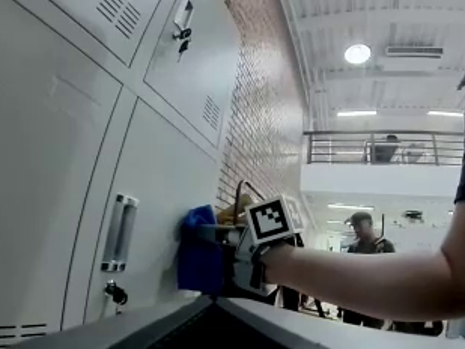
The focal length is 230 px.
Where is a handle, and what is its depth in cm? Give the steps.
Pixel: (119, 233)
Edge pixels: (112, 271), (127, 194)
Apparent size = √((127 - 112)² + (271 - 194)²) = 78 px
True size ≈ 10.9 cm
Distance = focal length × true size / apparent size = 230 × 10.9 / 78 = 32.1 cm
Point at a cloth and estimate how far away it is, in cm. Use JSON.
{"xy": [199, 254], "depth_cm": 43.1}
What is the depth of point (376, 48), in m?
3.611
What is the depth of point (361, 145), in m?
4.680
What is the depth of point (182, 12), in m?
0.396
